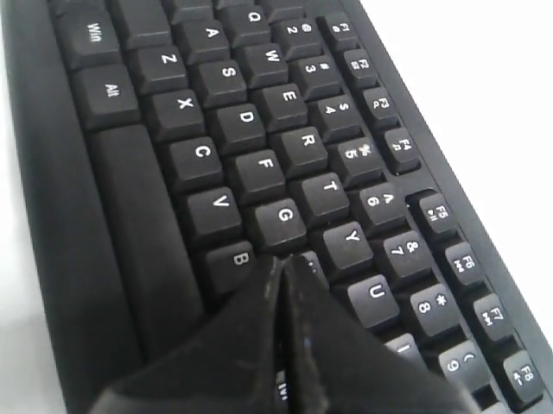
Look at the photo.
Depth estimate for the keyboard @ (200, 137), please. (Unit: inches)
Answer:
about 5.6 in
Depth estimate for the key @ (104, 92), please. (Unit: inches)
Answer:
about 5.5 in
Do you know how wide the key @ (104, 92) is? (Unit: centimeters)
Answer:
about 1.8 cm
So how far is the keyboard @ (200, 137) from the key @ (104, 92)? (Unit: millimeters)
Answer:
about 33 mm
